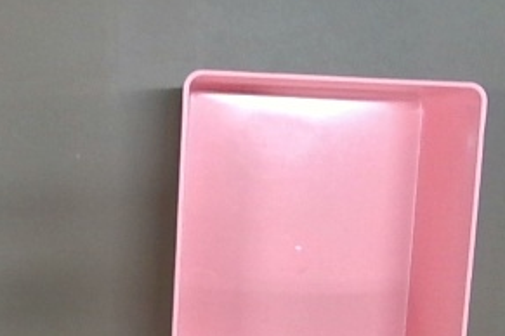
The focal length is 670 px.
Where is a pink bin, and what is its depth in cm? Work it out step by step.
Location: (332, 189)
Endpoints: (175, 264), (468, 278)
Size in the image = sqrt((468 - 175)^2 + (278 - 264)^2) = 293 px
True size ≈ 25.5 cm
Depth = focal length * true size / size in the image = 670 * 25.5 / 293 = 58.3 cm
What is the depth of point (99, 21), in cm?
61.4
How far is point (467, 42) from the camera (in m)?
0.619
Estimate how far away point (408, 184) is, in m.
0.631
